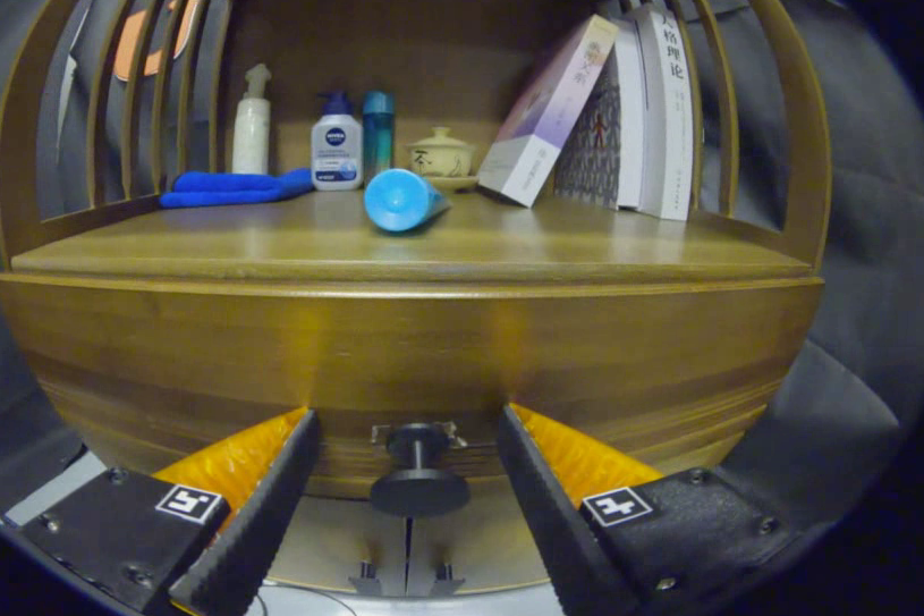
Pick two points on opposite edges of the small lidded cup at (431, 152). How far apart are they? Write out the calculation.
Actual size: about 7.1 cm
Edge pixels: (407, 152), (473, 152)
Size in pixels = 473 - 407 = 66 px
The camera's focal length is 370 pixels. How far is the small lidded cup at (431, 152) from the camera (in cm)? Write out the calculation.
Distance from the camera = focal length * actual size / size in pixels = 370 * 7.1 / 66 = 39.8 cm
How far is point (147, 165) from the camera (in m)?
0.28
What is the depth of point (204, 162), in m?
0.39
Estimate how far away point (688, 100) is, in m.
0.23
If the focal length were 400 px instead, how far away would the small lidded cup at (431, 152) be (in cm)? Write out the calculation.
Distance from the camera = focal length * actual size / size in pixels = 400 * 7.1 / 66 = 43.0 cm
